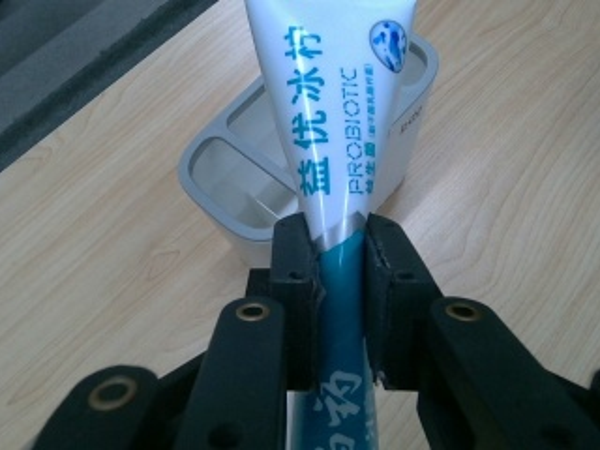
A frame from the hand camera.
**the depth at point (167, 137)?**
360 millimeters

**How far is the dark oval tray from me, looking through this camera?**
There isn't a dark oval tray in this view.

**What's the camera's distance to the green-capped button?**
I can't answer that: there isn't a green-capped button in the photo.

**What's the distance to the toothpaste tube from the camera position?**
92 millimeters

